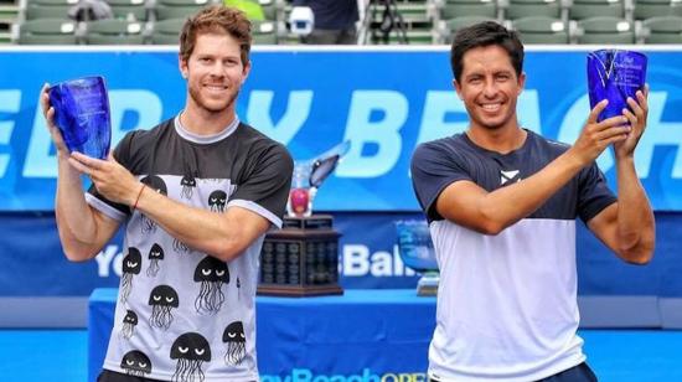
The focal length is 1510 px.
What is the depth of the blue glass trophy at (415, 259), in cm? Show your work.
Endpoints: (409, 220), (426, 296)
True size ≈ 38.6 cm
Size in the image = √((426 - 409)² + (296 - 220)²) = 78 px
Depth = focal length · true size / size in the image = 1510 · 38.6 / 78 = 747.3 cm
